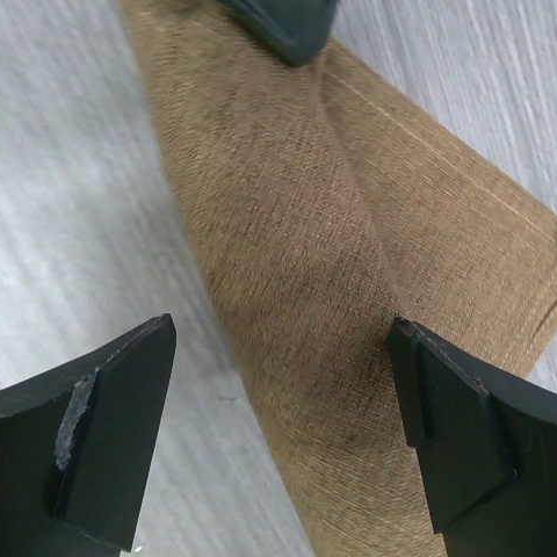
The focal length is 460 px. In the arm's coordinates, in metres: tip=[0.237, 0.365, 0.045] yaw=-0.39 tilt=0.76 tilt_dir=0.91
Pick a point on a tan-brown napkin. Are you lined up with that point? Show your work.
Tan-brown napkin: at (340, 214)
Spot straight below the gripper: (283, 332)
Error right in the image ~ 0.019 m
Error up in the image ~ 0.039 m
Image right, in the arm's axes = (cos(yaw), sin(yaw)) = (cos(-0.39), sin(-0.39)) = (0.925, -0.380)
Image up, in the arm's axes = (-sin(yaw), cos(yaw)) = (0.380, 0.925)
Move = error right * image right + error up * image up = 0.019 * (0.925, -0.380) + 0.039 * (0.380, 0.925) = (0.032, 0.029) m
Target = tip + move = (0.237, 0.365) + (0.032, 0.029) = (0.269, 0.394) m
Distance to move = sqrt(0.032**2 + 0.029**2) = 0.043 m
Lined up (within 0.02 m)? 0.043 >= 0.02, so no
